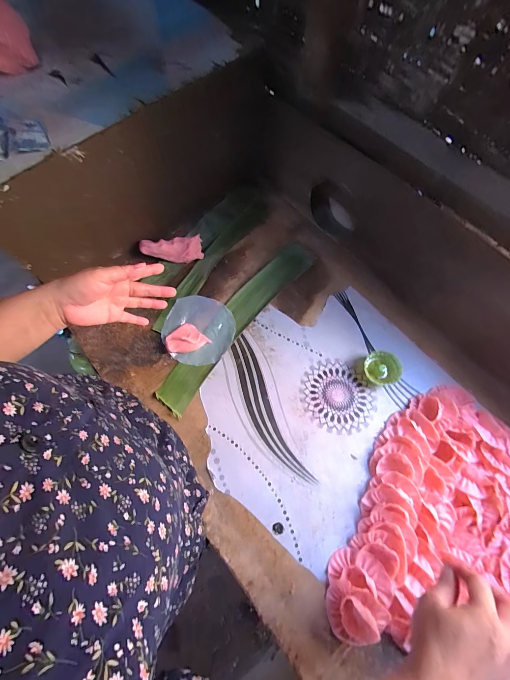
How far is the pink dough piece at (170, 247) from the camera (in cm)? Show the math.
Endpoints: (140, 252), (202, 246)
Physical size: about 13.0 cm
Apparent size = sqrt((202 - 140)^2 + (252 - 246)^2) = 62 px
Focal length: about 290 px
Distance = focal length * physical size / apparent size = 290 * 13.0 / 62 = 60.8 cm
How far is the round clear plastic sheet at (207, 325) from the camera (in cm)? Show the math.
Endpoints: (161, 331), (236, 330)
Physical size: about 14.7 cm
Apparent size = sqrt((236 - 161)^2 + (331 - 330)^2) = 75 px
Distance = focal length * physical size / apparent size = 290 * 14.7 / 75 = 56.8 cm
